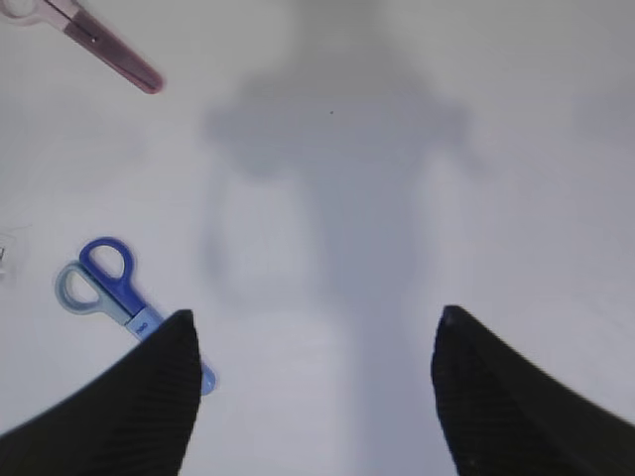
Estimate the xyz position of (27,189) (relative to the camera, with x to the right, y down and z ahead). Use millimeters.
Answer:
(-189, -19, 318)

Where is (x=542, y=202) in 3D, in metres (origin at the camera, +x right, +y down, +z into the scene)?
(0.142, -0.010, 0.312)

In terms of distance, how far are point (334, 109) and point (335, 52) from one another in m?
0.037

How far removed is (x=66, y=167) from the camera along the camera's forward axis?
0.318m

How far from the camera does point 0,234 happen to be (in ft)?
1.045

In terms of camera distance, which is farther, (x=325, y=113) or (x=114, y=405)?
(x=325, y=113)

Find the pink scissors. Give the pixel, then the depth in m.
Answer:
(94,41), 0.315 m

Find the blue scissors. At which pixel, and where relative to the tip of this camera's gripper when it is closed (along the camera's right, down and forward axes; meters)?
[114, 292], offset (-0.129, 0.021, 0.191)

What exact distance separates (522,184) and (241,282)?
0.626ft

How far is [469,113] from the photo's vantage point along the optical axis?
0.313 m

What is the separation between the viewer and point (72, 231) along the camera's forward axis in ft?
1.043

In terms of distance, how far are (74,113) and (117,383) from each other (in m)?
0.281

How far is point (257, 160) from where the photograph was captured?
0.316m

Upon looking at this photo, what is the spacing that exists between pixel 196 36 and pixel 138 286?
166 mm

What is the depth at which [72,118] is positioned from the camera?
0.317m

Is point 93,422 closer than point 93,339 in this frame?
Yes

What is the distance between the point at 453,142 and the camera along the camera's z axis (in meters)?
0.313

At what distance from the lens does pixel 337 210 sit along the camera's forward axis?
0.315 metres
